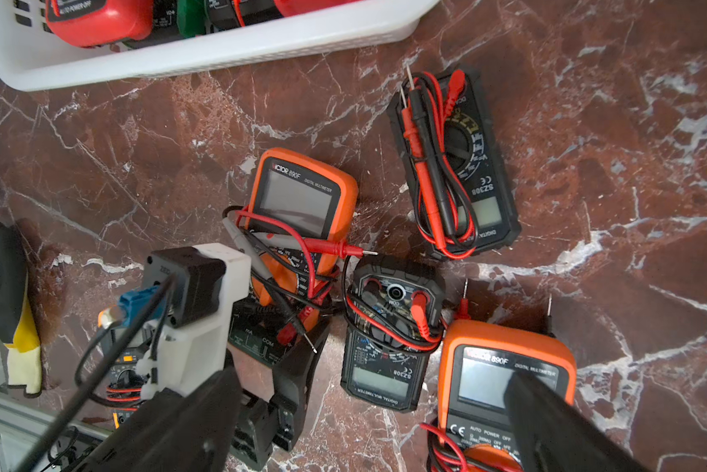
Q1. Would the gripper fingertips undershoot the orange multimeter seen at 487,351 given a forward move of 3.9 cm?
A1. yes

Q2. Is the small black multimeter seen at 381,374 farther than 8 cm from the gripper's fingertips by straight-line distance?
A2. yes

